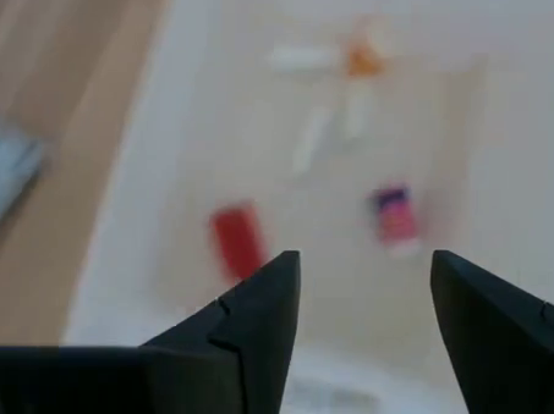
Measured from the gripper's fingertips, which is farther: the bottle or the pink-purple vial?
pink-purple vial

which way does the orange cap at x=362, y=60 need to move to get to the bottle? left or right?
left

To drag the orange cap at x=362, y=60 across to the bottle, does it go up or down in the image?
down

